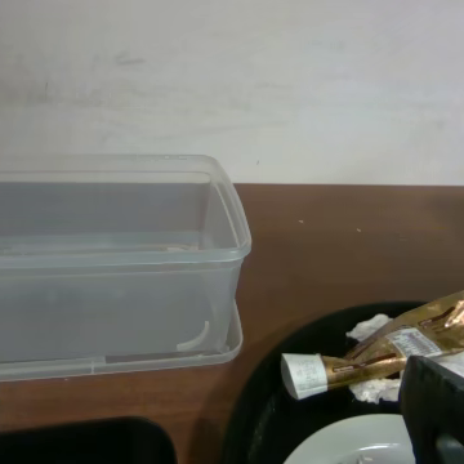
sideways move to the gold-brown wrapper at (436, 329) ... Right 17.1 cm.
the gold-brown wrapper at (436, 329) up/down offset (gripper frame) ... Down 12.2 cm.
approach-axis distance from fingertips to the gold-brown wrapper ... 16.8 cm.
